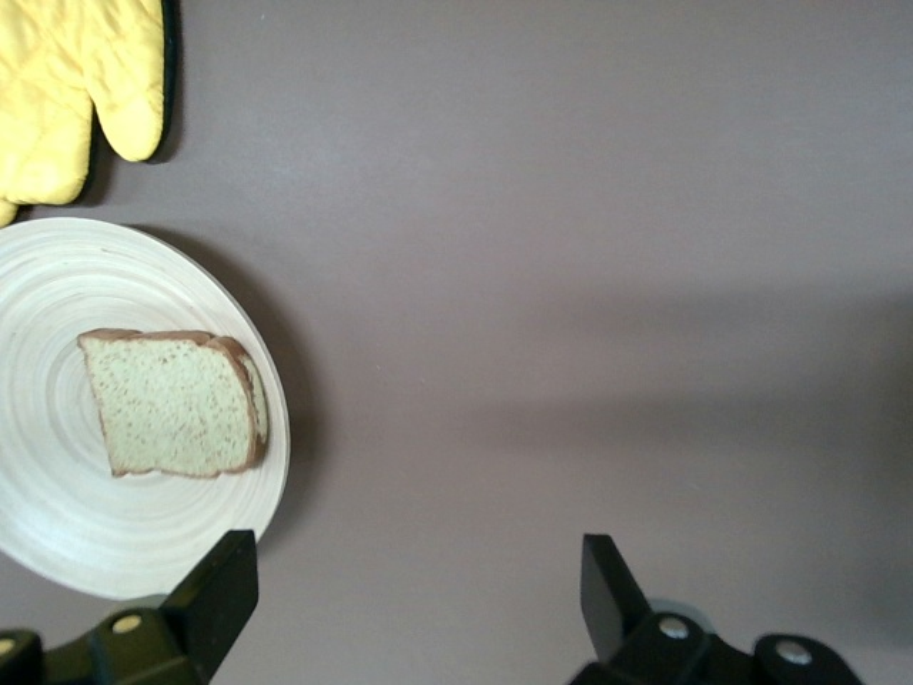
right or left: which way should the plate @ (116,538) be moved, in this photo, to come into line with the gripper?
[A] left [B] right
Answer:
[B]
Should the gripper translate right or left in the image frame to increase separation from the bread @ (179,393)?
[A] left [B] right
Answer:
[B]
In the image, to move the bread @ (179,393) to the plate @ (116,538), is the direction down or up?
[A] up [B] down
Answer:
[B]
